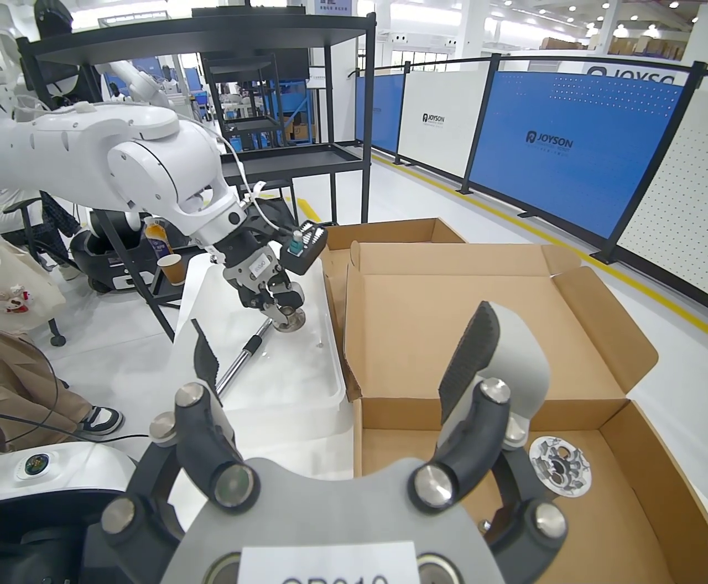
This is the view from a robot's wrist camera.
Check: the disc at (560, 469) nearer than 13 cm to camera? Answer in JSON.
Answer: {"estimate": false}
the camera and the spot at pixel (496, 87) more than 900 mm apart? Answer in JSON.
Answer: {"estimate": true}
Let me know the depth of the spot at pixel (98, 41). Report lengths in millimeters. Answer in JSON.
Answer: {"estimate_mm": 474}
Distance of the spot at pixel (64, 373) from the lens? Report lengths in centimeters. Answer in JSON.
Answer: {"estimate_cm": 109.9}
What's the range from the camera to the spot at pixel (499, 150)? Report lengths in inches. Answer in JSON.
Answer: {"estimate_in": 77.3}
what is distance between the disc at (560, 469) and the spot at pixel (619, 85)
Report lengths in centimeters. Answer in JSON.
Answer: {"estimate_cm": 206.2}
